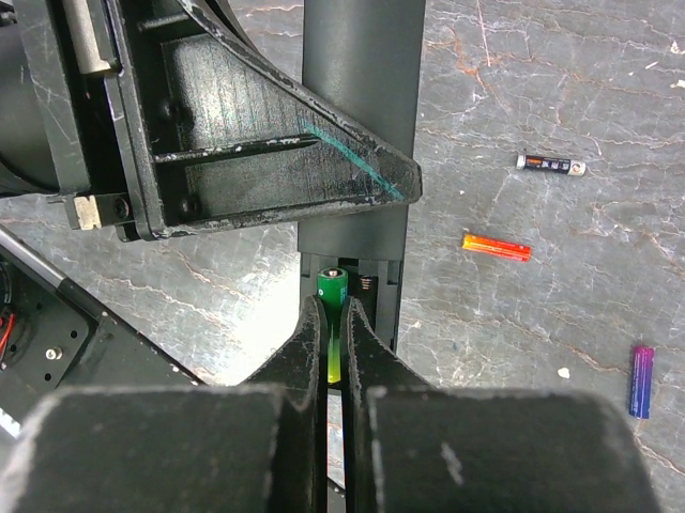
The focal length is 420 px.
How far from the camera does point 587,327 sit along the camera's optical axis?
0.27 meters

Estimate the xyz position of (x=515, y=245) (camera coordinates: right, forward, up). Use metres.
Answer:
(0.114, 0.272, 0.008)

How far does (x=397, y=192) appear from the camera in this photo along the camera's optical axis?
13.0 cm

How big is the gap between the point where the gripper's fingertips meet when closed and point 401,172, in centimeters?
5.3

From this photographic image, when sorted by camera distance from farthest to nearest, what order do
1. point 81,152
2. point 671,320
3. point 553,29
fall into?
point 553,29
point 671,320
point 81,152

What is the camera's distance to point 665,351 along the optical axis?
0.853 feet

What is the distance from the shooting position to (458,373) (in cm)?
28.1

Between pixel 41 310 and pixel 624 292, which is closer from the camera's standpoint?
pixel 624 292

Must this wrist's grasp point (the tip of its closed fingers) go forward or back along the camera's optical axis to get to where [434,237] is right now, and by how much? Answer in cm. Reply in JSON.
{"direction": "forward", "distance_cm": 14.1}

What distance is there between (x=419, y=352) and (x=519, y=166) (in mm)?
142

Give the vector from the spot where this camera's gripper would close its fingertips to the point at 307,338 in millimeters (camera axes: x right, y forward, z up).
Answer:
(-6, -44, -2)

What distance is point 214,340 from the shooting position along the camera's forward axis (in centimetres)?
31.3

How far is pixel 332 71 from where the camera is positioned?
0.13 meters

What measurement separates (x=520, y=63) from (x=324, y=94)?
0.22 meters

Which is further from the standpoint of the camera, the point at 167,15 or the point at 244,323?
the point at 244,323

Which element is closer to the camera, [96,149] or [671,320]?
[96,149]

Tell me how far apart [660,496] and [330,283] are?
0.11m

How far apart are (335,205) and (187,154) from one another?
0.154ft

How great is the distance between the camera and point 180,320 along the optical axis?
0.32m

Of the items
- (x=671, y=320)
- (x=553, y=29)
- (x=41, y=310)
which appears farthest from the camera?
(x=41, y=310)

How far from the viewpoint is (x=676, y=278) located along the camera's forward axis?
262mm

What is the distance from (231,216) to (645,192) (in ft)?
0.89

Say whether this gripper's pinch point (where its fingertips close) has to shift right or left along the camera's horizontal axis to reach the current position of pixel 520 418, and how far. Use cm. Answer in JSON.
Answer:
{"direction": "right", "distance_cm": 1.7}

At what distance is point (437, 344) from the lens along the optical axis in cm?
28.5

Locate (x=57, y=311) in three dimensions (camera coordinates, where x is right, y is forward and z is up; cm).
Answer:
(-22.4, 32.7, -4.3)

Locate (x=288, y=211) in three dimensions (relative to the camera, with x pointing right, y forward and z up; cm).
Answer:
(-1.6, 13.1, 1.4)

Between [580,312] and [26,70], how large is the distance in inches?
12.01
